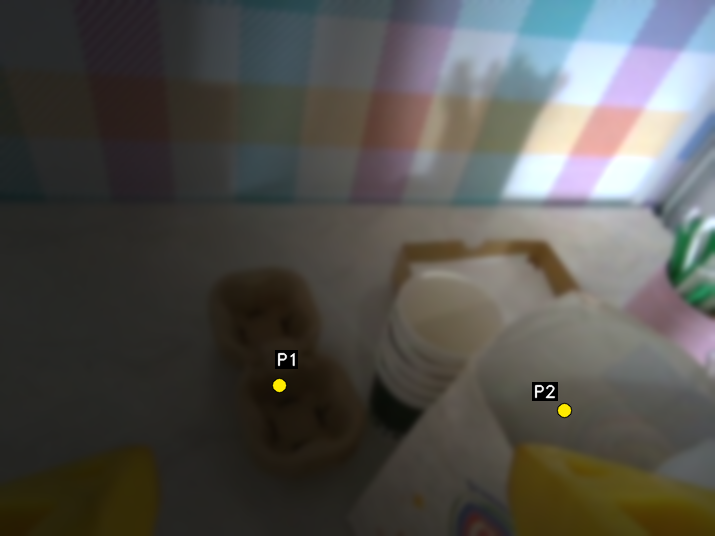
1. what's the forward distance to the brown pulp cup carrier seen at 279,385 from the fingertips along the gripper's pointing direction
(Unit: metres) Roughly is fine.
0.31 metres along the approach axis.
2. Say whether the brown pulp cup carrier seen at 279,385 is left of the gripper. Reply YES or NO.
YES
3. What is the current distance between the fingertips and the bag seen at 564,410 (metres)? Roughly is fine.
About 0.30 metres from the bag seen at 564,410.
